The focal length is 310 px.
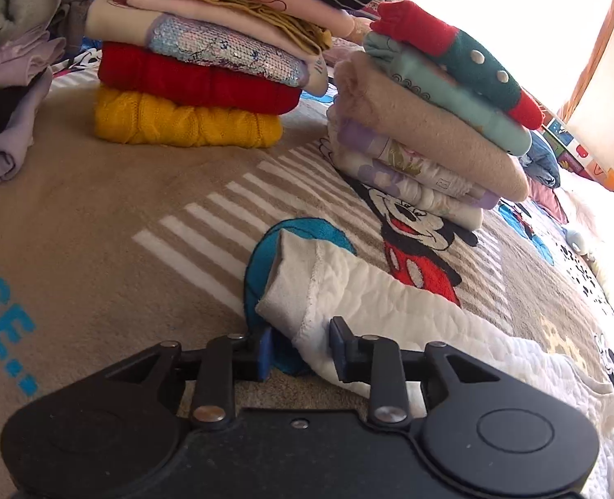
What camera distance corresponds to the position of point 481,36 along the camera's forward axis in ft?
3.65

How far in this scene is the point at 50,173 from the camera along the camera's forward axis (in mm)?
161

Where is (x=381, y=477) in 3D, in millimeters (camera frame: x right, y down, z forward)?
(14, 41, 42)

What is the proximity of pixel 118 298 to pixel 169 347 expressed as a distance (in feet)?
0.20

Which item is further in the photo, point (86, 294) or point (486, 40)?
point (486, 40)

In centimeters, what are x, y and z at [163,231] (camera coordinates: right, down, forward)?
(-8.7, -1.1, 17.1)

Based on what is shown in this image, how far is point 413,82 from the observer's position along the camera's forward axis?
24.2 cm

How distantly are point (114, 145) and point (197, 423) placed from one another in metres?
0.24

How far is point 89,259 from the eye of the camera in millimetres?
135

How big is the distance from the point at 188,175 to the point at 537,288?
46.0 centimetres

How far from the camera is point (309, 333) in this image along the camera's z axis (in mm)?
135

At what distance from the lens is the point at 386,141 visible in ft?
0.94

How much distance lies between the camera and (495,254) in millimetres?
350

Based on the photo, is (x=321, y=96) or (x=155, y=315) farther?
(x=321, y=96)

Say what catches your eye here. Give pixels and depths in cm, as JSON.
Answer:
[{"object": "white quilted garment", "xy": [402, 309], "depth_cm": 17.8}, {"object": "beige Mickey Mouse blanket", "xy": [93, 235], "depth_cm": 14.7}, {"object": "yellow sweater", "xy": [188, 120], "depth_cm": 23.7}, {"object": "grey-white cuff", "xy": [286, 288], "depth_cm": 14.4}]

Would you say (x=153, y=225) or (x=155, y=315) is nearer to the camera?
(x=155, y=315)

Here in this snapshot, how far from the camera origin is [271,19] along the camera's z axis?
0.613 feet

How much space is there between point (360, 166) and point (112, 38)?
10.83 inches
